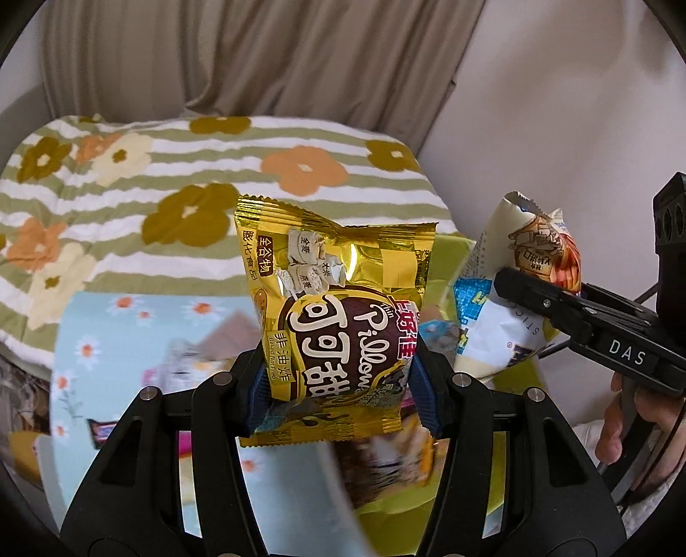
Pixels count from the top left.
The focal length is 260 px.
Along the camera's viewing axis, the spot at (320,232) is 9.6 centimetres out.
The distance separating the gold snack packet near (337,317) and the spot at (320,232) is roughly 3.2 centimetres.
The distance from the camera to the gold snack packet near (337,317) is 8.4 centimetres.
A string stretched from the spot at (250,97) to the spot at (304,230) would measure 127.6 centimetres.
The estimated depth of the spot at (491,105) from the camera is 79.7 centimetres.
